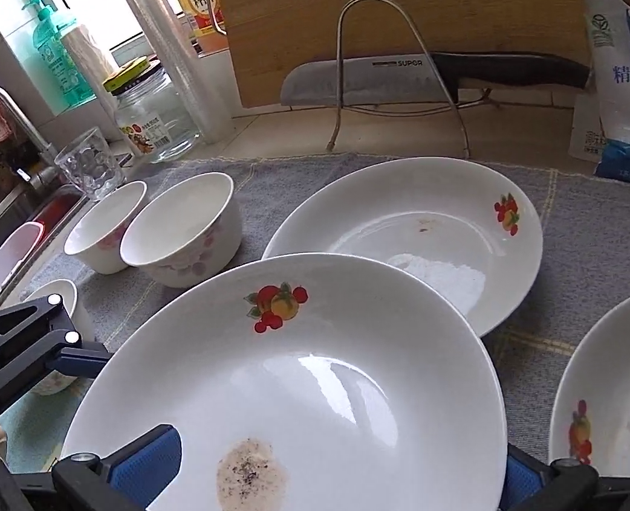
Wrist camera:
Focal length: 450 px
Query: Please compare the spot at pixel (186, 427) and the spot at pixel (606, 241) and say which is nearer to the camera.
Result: The spot at pixel (186, 427).
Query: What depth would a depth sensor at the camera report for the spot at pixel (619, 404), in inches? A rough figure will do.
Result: 7 in.
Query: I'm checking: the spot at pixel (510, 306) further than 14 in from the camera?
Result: No.
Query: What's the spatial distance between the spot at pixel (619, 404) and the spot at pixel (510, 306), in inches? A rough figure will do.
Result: 3 in.
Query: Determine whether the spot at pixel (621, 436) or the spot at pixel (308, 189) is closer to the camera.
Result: The spot at pixel (621, 436).
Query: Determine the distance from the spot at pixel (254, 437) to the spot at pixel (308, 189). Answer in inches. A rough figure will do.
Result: 11 in.
